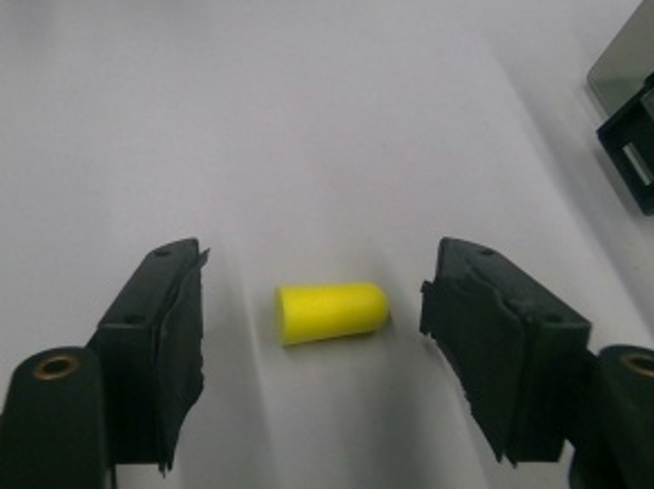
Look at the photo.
A gripper closing on the small yellow cylinder needs an opening of about 1.0 centimeters.
Measured along its longest side, the small yellow cylinder is about 2.4 centimeters.
